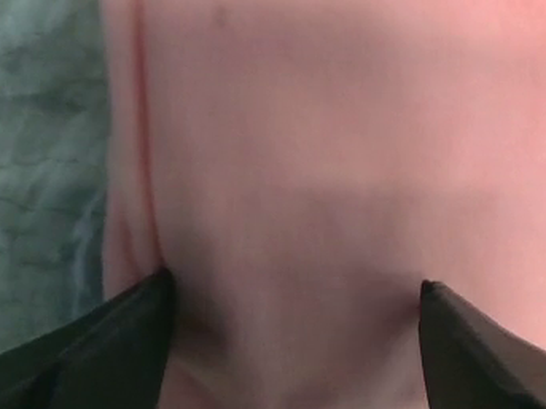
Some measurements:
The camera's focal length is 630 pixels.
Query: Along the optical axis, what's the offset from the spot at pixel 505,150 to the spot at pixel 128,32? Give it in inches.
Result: -1.0
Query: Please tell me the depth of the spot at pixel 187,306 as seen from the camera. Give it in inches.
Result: 5.6
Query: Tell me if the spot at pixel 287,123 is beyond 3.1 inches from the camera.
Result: Yes.
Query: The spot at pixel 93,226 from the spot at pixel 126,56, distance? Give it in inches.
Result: 1.6
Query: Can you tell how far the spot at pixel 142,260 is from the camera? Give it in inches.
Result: 5.7
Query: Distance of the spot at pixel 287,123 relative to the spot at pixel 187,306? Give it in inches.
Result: 1.9
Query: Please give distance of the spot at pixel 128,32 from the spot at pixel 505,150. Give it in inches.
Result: 3.9
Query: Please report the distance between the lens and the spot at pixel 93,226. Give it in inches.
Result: 5.9
